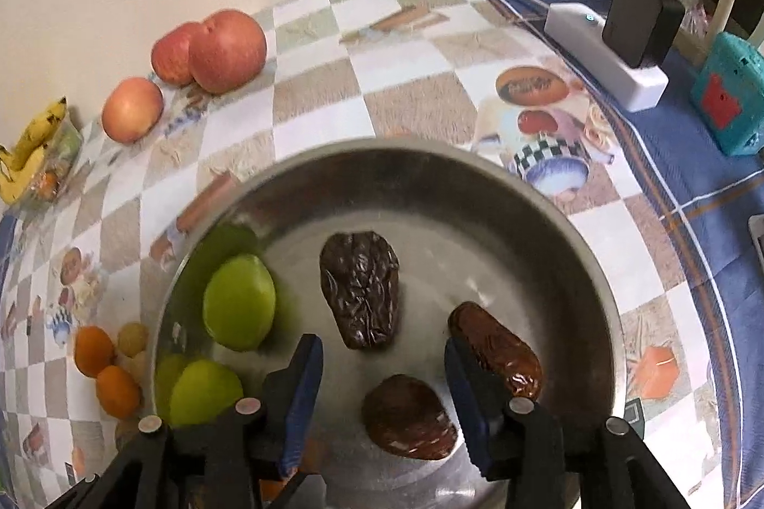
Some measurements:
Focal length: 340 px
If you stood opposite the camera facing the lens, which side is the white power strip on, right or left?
Left.
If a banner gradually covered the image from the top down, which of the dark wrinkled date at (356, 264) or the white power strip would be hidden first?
The white power strip.
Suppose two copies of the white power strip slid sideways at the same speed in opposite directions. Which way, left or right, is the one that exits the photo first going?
Right.
